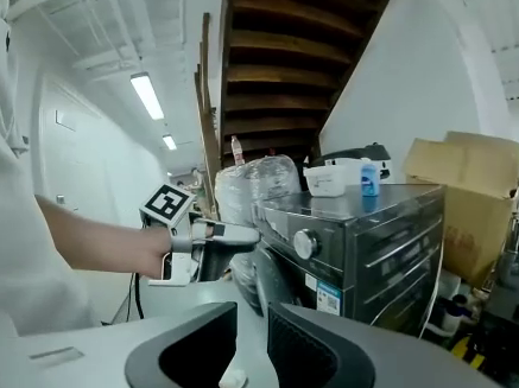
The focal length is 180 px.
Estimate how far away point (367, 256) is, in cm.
31.5
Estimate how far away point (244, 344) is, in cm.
102.3
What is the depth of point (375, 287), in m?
0.341
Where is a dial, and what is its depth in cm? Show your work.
Location: (308, 241)
Opposite edges: (306, 229), (306, 259)
Size in the image = 259 - 229 = 30 px
True size ≈ 6.6 cm
Distance = focal length · true size / size in the image = 180 · 6.6 / 30 = 39.6 cm
